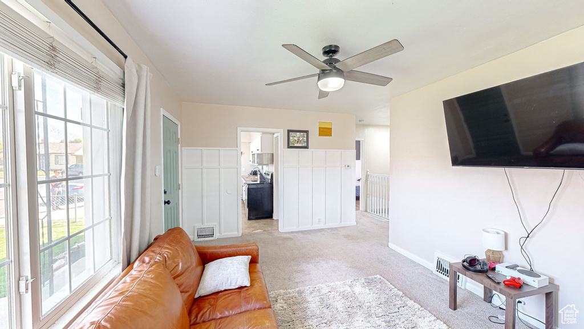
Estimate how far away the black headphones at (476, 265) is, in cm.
199.8
